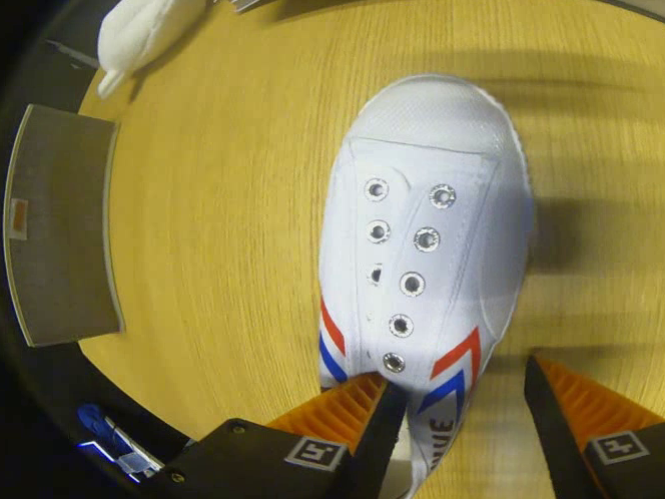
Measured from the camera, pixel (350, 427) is 0.098 meters away.
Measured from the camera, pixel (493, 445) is 0.141 meters away.
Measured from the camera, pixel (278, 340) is 0.192 meters away.
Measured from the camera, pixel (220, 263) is 0.217 meters away.
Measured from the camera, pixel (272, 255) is 0.190 meters away.
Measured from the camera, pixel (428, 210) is 0.112 meters away.
